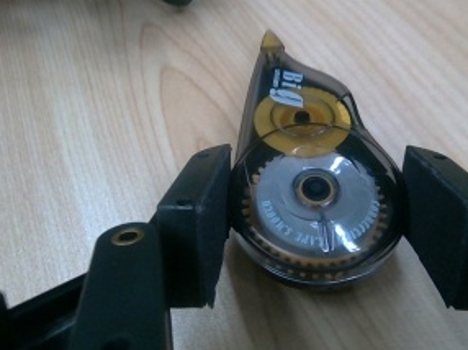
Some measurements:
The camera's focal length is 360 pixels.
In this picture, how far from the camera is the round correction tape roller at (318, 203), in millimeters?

The camera is 85 millimeters from the round correction tape roller at (318, 203).

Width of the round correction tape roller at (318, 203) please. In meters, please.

I'd say 0.043 meters.

